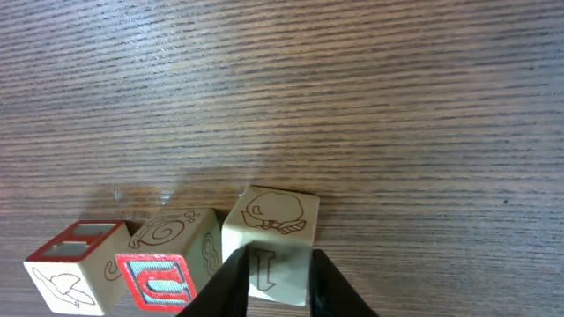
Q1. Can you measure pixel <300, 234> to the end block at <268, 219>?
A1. 1.3 cm.

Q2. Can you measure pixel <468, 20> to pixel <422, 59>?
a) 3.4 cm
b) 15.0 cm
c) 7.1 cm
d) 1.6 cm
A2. d

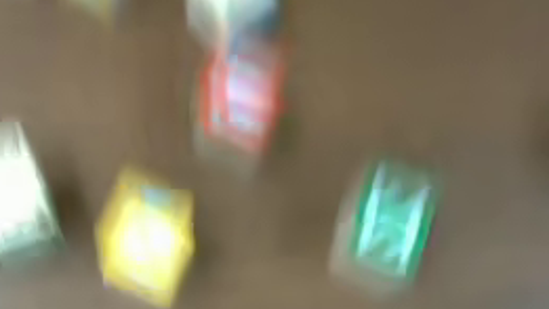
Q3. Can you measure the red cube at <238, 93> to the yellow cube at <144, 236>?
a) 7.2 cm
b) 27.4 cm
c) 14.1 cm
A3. a

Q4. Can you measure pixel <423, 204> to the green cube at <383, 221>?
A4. 1.9 cm.

